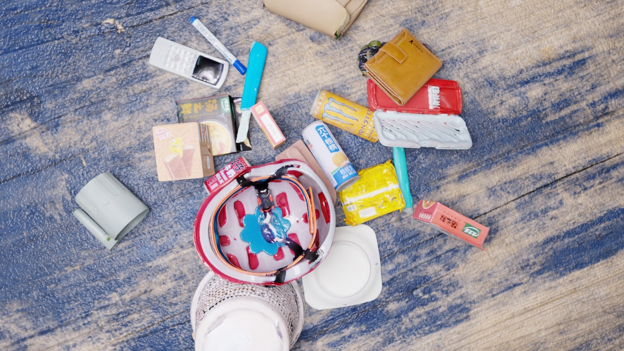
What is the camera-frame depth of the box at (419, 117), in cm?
86.5
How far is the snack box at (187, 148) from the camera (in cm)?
79.3
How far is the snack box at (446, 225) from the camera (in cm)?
86.3
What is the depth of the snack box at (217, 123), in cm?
86.5
